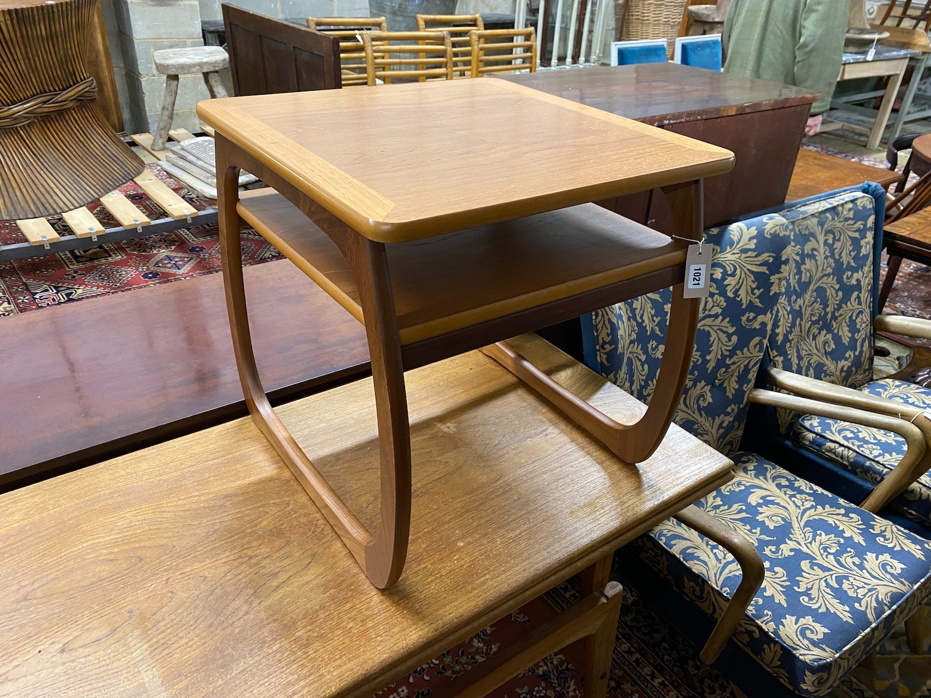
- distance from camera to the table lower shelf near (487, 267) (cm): 105.5
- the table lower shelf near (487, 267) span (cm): 52.8
